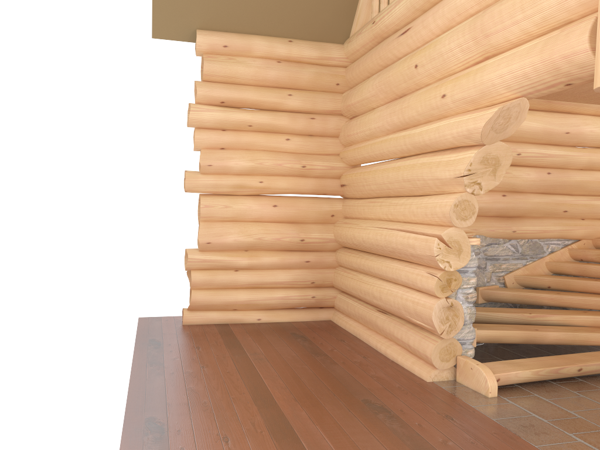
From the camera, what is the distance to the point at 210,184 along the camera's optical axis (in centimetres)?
778

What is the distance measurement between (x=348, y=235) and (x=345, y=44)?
3.03 m

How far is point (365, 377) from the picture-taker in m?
5.54

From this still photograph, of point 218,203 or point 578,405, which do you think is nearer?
point 578,405

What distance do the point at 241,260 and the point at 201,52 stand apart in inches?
124

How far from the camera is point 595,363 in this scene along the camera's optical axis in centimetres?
557

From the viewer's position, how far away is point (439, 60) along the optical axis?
5.39m

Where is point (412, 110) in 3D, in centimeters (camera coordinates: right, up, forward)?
(128, 130, 591)

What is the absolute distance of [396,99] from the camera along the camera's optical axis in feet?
21.4

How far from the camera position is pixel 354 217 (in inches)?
313

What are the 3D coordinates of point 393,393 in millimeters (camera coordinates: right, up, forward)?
(911, -1642, 5065)

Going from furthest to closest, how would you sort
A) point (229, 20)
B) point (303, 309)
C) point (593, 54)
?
point (303, 309)
point (229, 20)
point (593, 54)

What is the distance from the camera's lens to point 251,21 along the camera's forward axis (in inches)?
304

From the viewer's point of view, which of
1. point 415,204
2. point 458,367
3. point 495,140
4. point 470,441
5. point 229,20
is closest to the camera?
point 470,441

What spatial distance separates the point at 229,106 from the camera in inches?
309

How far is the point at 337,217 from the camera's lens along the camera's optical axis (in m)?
8.36

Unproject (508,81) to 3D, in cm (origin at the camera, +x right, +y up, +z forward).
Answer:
(174, 119, 432)

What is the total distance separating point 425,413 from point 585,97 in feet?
12.2

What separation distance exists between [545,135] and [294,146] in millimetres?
3574

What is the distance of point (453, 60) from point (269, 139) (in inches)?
135

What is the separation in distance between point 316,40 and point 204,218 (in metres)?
3.27

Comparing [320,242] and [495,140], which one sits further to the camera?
[320,242]

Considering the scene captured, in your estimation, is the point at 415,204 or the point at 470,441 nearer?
the point at 470,441
